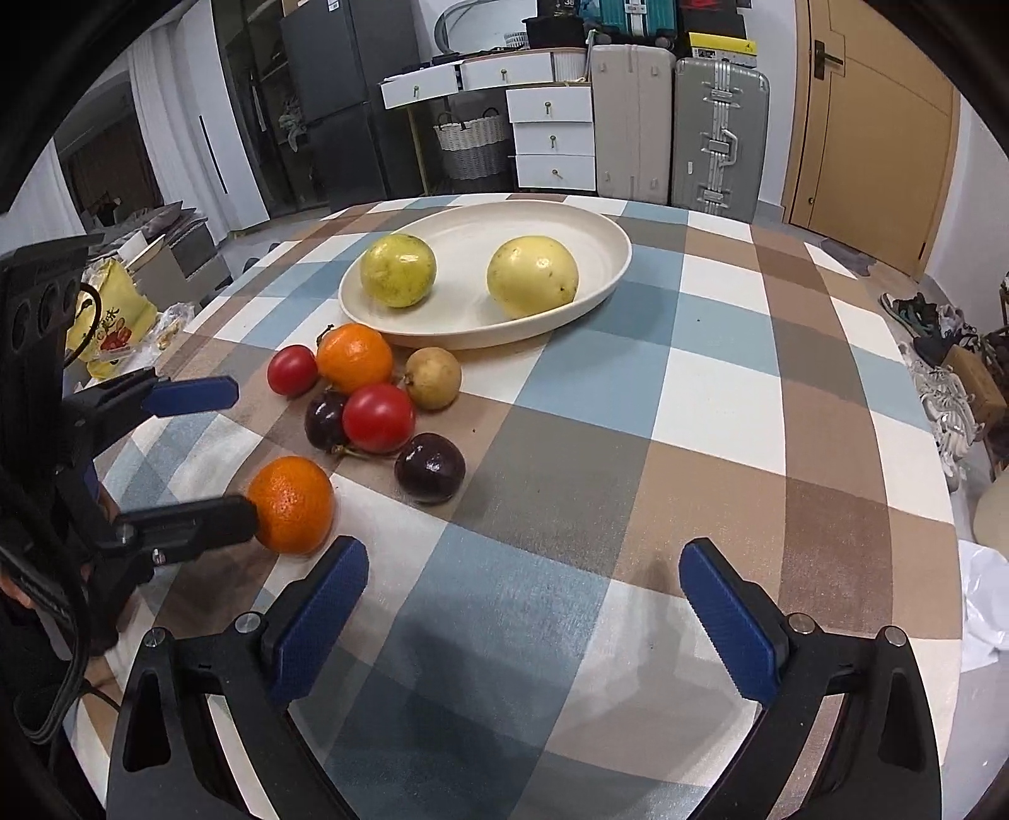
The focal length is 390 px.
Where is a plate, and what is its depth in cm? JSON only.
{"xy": [457, 317], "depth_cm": 22.7}
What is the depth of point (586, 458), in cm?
16.0
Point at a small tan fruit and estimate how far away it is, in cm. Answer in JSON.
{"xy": [432, 380], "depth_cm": 16.7}
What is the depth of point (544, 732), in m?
0.10
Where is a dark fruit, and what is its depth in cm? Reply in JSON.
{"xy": [429, 471], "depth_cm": 14.0}
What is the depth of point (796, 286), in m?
0.23
